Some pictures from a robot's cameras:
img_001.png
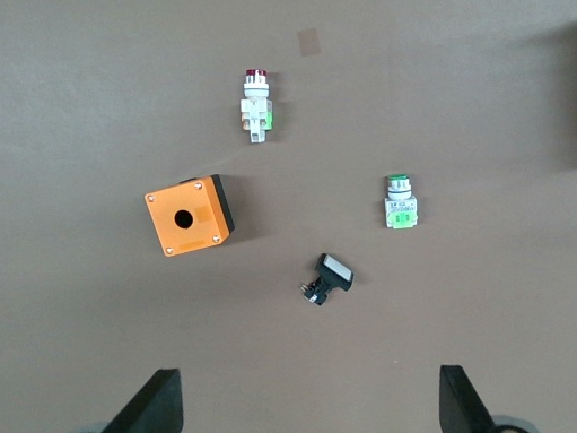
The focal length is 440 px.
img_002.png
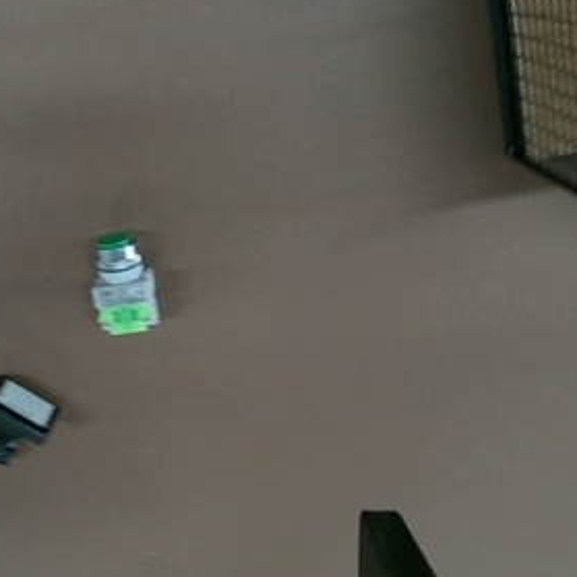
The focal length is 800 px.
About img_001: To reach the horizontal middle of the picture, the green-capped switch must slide left.
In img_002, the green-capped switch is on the left.
